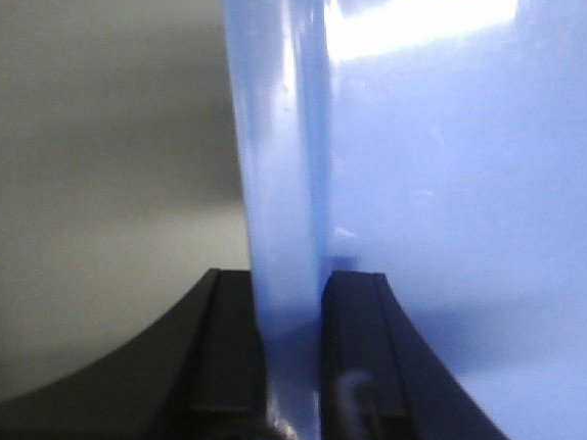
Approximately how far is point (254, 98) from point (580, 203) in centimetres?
10.1

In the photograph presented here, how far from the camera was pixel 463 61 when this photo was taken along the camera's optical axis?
0.124 meters

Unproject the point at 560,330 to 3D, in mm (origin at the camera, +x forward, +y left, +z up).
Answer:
(148, -76, -31)

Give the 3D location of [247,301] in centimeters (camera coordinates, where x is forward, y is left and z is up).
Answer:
(9.8, 0.9, -1.6)

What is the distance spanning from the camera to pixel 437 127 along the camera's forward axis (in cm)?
13.0

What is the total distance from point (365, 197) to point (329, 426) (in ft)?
0.223

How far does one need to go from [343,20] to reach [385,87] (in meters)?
0.019

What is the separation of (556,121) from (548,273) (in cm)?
4.1

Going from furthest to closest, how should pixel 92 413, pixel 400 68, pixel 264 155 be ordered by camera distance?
pixel 400 68
pixel 264 155
pixel 92 413

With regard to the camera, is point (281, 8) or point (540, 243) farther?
point (540, 243)

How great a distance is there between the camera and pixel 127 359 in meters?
0.076

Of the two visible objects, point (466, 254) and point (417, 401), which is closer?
point (417, 401)

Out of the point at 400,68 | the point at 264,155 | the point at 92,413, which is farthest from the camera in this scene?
the point at 400,68

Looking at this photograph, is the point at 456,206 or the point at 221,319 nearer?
the point at 221,319

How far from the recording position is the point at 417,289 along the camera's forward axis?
0.142 meters

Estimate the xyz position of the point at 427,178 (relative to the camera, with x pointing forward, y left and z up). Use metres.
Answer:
(0.134, -0.036, 0.011)

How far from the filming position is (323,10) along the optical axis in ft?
0.385

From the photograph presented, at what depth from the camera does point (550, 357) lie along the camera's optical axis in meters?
0.150

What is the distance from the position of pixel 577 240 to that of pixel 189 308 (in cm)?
10.7

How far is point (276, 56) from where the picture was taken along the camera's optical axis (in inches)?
3.23

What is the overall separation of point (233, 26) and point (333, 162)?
0.197ft

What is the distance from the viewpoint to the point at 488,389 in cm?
15.4

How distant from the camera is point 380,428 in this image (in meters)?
0.070
